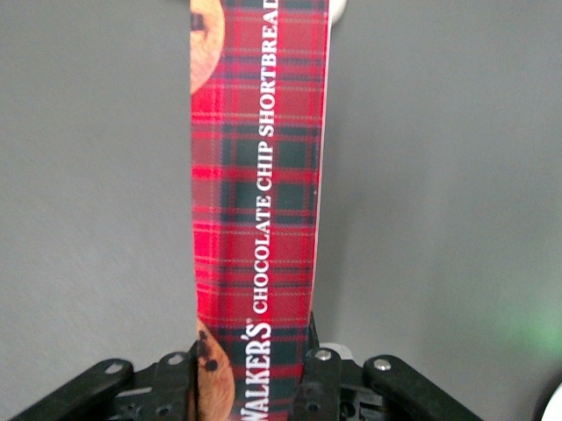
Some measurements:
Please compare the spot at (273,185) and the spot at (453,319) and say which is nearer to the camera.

The spot at (273,185)

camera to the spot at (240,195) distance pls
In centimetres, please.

9.3 cm

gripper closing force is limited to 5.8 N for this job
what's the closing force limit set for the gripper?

5.8 N

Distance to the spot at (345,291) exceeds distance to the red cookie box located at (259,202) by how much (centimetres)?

18.4 cm

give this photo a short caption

gripper holding a shortbread box

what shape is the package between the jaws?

long and rectangular

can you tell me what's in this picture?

a robot gripper is holding a red tartan box of walker's chocolate chip shortbread against a plain grey background.

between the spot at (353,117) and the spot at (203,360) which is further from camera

The spot at (353,117)

